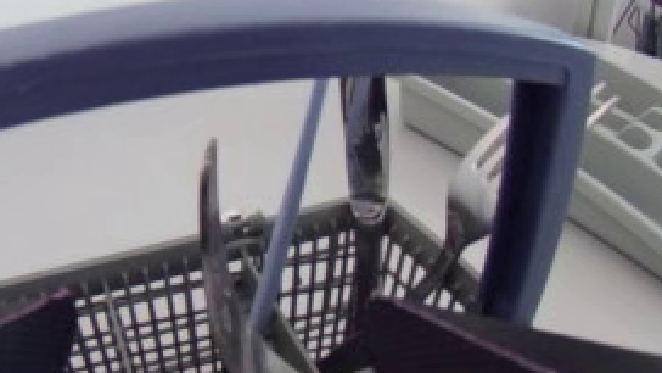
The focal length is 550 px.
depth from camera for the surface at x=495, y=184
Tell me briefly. 170 mm or so.
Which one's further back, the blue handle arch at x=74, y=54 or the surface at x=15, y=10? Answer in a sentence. The surface at x=15, y=10 is the more distant one.
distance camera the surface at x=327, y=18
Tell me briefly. Approximately 74 mm.
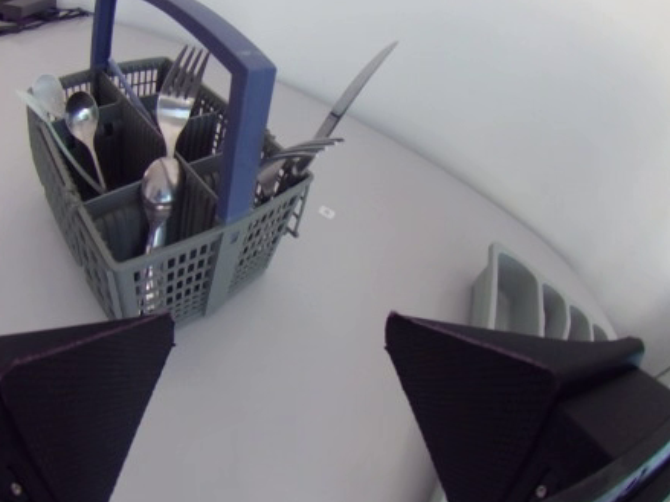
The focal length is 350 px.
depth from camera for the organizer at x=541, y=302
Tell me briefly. 371 mm or so.
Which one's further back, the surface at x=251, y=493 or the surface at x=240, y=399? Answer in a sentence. The surface at x=240, y=399 is the more distant one.
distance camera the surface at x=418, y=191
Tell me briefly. Approximately 514 mm.
